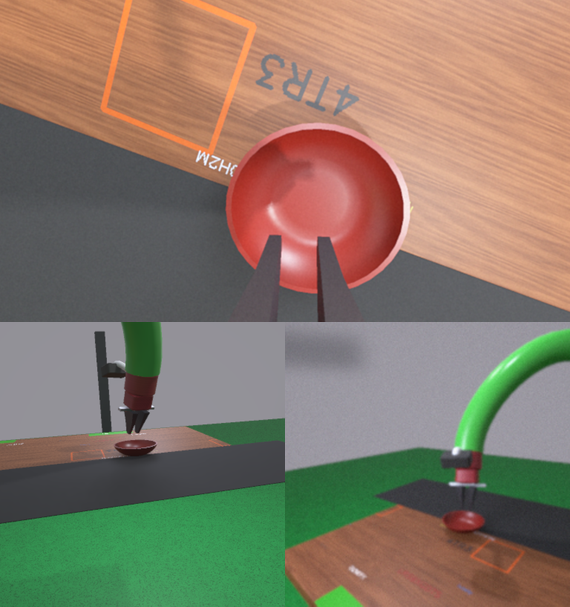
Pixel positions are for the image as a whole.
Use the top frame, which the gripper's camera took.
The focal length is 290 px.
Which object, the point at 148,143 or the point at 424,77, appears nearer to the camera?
the point at 424,77

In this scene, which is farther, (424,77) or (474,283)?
(474,283)

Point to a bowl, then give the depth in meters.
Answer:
(319,200), 0.180 meters

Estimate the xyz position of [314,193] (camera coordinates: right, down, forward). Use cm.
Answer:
(1.8, 2.0, 17.9)

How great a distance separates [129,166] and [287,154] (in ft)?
0.347

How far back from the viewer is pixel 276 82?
171 mm

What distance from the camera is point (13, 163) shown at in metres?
0.200

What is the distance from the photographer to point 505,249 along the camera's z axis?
181 millimetres

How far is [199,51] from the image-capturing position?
171 mm

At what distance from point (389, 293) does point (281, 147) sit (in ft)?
0.410

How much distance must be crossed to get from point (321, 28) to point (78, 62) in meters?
0.150

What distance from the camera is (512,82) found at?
0.158m

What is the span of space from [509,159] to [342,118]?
0.101 metres

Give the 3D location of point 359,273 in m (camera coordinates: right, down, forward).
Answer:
(0.043, 0.066, 0.170)

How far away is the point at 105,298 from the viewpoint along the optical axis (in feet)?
0.723

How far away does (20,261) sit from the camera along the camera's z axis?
0.220 meters

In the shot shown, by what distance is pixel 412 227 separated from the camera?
184 millimetres
